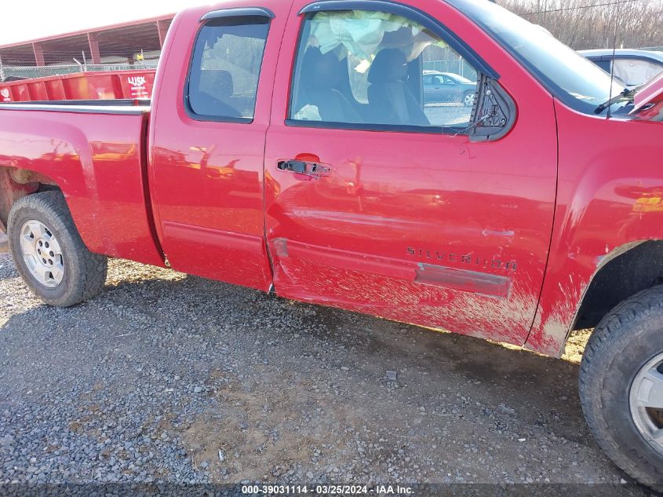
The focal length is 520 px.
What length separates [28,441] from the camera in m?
2.58

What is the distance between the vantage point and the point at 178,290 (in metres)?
4.30

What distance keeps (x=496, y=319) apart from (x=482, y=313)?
0.07 metres

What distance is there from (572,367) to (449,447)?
1115 millimetres

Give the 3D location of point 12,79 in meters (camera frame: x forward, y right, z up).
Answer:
(12.81, -7.90, 4.17)

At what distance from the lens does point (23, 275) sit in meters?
4.08

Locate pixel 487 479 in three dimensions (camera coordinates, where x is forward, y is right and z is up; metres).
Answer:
(2.28, 0.69, -1.02)

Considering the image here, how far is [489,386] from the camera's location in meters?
2.93

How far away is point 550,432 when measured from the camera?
101 inches

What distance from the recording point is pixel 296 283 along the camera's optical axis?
2908 millimetres

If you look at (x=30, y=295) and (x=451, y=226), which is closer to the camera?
(x=451, y=226)

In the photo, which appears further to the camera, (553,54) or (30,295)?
(30,295)

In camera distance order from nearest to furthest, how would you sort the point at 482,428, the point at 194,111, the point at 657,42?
1. the point at 482,428
2. the point at 194,111
3. the point at 657,42

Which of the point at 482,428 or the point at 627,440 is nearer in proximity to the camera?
the point at 627,440

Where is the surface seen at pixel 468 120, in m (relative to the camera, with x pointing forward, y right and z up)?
(2.30, 0.61, 0.57)

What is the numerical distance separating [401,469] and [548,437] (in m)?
0.77

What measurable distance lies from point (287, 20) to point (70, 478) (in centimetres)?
248

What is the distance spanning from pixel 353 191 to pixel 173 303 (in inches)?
85.3

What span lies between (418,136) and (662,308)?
1.23m

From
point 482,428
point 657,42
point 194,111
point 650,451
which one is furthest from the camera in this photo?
point 657,42

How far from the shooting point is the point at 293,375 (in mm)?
3062

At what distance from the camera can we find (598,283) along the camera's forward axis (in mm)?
2461

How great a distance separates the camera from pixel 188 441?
2539mm
